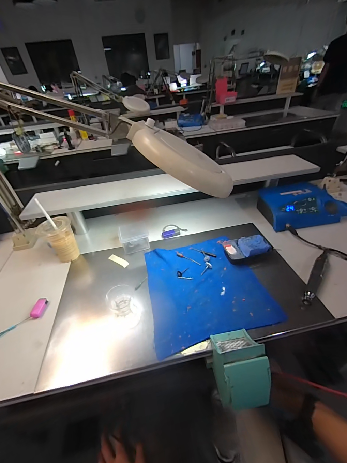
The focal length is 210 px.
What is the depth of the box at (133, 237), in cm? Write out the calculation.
Edge pixels: (119, 239), (148, 239)
Real span ≈ 9.5 cm
Span in the image = 148 − 119 = 29 px
Depth = focal length × real span ÷ span in the image = 210 × 9.5 ÷ 29 = 68.8 cm
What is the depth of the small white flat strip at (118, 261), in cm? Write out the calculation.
Edge pixels: (110, 255), (128, 265)
Real span ≈ 6.2 cm
Span in the image = √((128 − 110)² + (265 − 255)²) = 21 px
Depth = focal length × real span ÷ span in the image = 210 × 6.2 ÷ 21 = 62.0 cm
